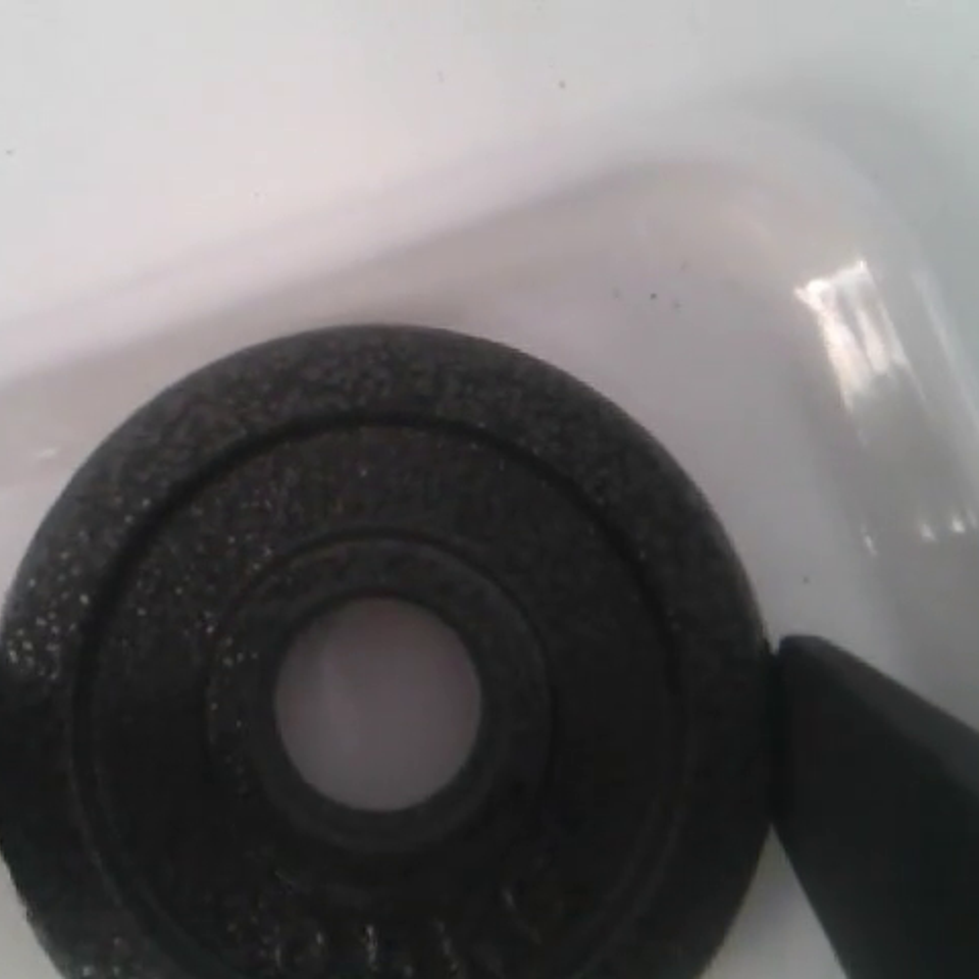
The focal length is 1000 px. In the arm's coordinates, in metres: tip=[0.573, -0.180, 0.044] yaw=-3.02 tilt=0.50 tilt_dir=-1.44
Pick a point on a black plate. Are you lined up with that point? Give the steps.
Black plate: at (376, 674)
Where the gripper would land: (376, 701)
Gap right in the picture ~ 0.000 m
Gap up in the picture ~ 0.004 m
Picture right, in the arm's axes = (cos(yaw), sin(yaw)) = (cos(-3.02), sin(-3.02)) = (-0.993, -0.121)
Picture up, in the arm's axes = (-sin(yaw), cos(yaw)) = (0.121, -0.993)
Move = gap right * picture right + gap up * picture up = 0.000 * (-0.993, -0.121) + 0.004 * (0.121, -0.993) = (0.000, -0.004) m
New position = tip + move = (0.573, -0.180) + (0.000, -0.004) = (0.573, -0.184) m
Distance to move = sqrt(0.000**2 + (-0.004)**2) = 0.004 m
Lined up (within 0.02 m)? 0.004 < 0.02, so yes
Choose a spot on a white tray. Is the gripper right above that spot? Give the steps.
White tray: at (672, 268)
Where the gripper would land: (376, 701)
Gap right in the picture ~ 0.041 m
Gap up in the picture ~ 0.058 m
Picture right, in the arm's axes = (cos(yaw), sin(yaw)) = (cos(-3.02), sin(-3.02)) = (-0.993, -0.121)
Picture up, in the arm's axes = (-sin(yaw), cos(yaw)) = (0.121, -0.993)
Move = gap right * picture right + gap up * picture up = 0.041 * (-0.993, -0.121) + 0.058 * (0.121, -0.993) = (-0.034, -0.063) m
New position = tip + move = (0.573, -0.180) + (-0.034, -0.063) = (0.539, -0.243) m
Distance to move = sqrt((-0.034)**2 + (-0.063)**2) = 0.072 m
Lined up (within 0.02 m)? 0.072 >= 0.02, so no
